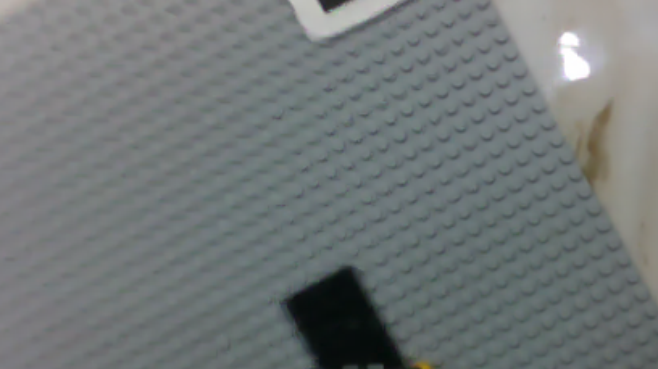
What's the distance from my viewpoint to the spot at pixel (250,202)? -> 298 mm.
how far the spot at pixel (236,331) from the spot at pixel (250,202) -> 52 mm.
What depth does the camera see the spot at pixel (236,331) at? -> 298 mm.
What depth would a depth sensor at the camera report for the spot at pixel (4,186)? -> 300 mm.
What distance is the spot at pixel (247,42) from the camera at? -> 296 mm.
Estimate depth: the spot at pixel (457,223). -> 295 mm.
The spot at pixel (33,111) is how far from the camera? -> 300 mm.
